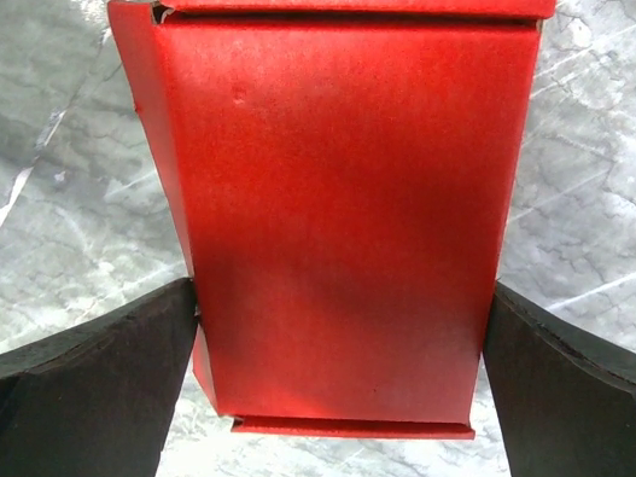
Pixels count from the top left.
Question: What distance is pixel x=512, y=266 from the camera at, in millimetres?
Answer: 154 mm.

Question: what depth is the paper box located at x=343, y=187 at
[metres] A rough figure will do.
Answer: That's 0.11 m.

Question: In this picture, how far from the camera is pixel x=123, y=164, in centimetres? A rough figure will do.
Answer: Looks like 14 cm.

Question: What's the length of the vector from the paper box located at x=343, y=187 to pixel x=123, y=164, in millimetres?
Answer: That's roughly 70 mm.

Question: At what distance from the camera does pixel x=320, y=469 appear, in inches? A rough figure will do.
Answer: It's 8 in away.

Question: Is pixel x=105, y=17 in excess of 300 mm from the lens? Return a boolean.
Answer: false

